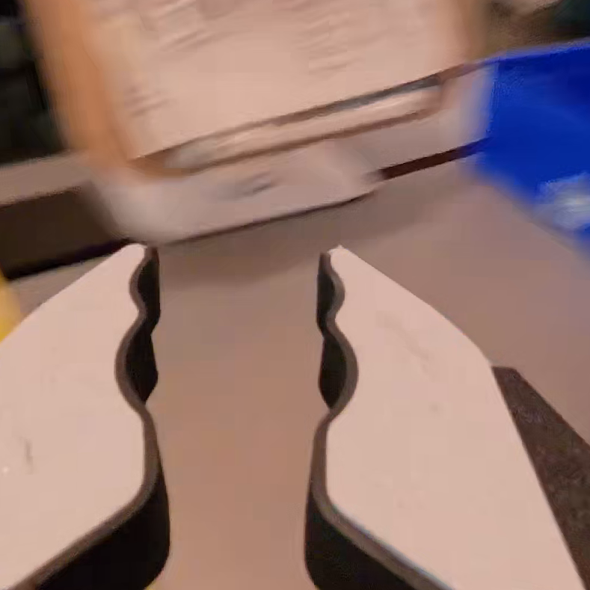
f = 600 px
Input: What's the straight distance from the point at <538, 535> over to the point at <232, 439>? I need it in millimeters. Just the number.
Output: 292
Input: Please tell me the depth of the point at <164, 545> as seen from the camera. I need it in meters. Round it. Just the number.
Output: 0.08
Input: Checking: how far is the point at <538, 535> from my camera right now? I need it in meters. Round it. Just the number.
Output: 0.07
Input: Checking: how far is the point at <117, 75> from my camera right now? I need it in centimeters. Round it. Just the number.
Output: 37
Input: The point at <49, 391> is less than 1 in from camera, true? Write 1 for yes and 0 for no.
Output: 0
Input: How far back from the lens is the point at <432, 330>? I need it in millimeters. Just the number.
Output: 102
